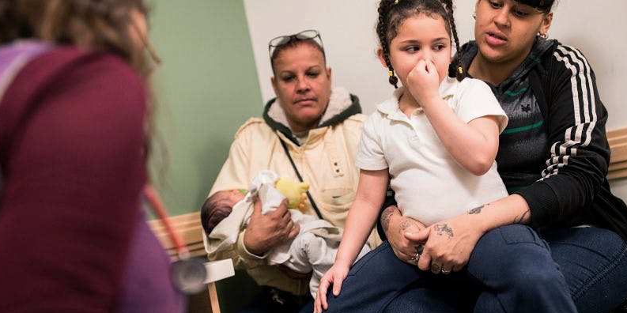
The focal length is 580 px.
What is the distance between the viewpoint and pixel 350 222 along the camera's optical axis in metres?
1.47

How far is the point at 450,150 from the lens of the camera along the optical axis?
1.27m

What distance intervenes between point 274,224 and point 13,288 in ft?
4.10

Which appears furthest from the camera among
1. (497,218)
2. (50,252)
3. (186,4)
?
(186,4)

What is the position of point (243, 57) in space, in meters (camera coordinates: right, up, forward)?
(-0.30, 0.42, 2.48)

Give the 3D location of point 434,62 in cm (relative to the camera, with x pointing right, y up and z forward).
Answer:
(29, 23, 139)

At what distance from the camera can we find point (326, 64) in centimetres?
233

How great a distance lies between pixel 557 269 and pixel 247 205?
96 cm

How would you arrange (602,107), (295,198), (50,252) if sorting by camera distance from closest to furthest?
(50,252)
(602,107)
(295,198)

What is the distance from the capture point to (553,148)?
1424 mm

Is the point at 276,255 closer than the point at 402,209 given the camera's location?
No

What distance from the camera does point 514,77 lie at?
5.06ft

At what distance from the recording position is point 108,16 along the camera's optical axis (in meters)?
0.59

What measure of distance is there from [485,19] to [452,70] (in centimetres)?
16

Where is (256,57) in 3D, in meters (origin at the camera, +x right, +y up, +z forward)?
(-0.25, 0.43, 2.54)

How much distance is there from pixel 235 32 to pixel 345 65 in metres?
0.51

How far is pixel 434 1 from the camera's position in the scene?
1455mm

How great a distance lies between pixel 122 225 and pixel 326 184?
4.71 feet

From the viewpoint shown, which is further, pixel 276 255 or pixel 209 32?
pixel 209 32

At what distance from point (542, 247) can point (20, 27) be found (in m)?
1.00

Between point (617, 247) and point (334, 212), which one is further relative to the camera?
point (334, 212)

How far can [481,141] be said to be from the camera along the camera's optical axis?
1.24 metres

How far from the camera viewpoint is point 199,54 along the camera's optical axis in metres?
2.26
